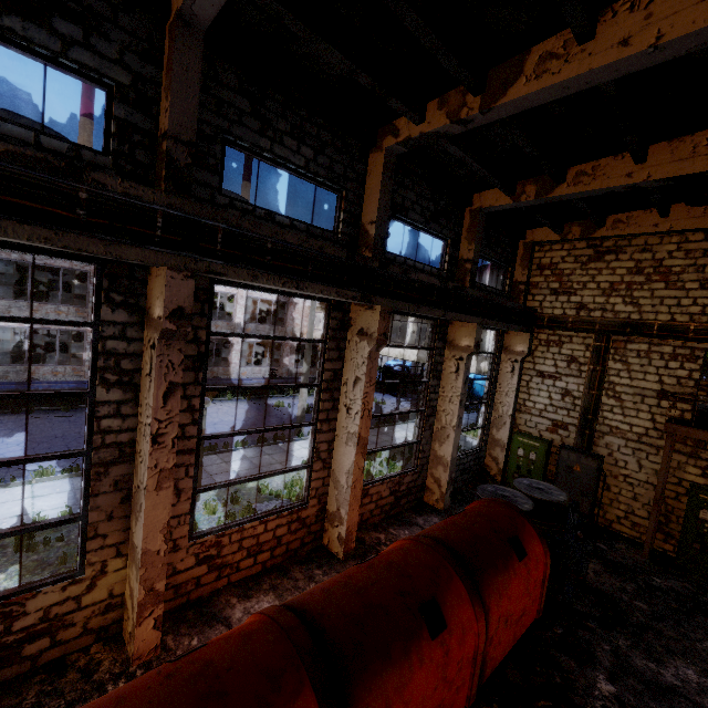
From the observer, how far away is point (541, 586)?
7707 millimetres

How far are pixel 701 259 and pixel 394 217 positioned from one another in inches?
384

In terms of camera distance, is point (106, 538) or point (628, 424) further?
point (628, 424)

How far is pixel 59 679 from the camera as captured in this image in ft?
17.9

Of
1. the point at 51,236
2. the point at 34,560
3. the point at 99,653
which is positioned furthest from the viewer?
the point at 34,560

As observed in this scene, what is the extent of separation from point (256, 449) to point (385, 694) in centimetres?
1325

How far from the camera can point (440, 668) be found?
4.97m

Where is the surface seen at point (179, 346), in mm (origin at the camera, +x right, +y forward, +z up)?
(-2724, 5535, 112)

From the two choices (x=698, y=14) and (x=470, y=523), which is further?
(x=470, y=523)

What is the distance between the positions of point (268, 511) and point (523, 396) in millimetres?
11224

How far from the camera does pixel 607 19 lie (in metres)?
5.07

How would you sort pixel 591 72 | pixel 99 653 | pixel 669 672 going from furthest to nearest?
pixel 669 672 → pixel 99 653 → pixel 591 72

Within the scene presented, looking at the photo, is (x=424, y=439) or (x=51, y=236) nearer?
(x=51, y=236)

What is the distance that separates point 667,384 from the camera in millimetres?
11391

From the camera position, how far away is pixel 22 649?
5.40m

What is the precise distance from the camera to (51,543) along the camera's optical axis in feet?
29.3

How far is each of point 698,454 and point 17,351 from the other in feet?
129

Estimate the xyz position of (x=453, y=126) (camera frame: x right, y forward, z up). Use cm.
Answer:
(197, 705, 453)

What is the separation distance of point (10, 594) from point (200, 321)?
4890mm

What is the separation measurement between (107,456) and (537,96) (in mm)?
9265

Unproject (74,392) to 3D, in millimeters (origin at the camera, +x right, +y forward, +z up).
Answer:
(-4257, 5395, -582)

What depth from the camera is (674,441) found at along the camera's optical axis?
11.1 m

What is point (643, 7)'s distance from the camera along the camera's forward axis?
188 inches
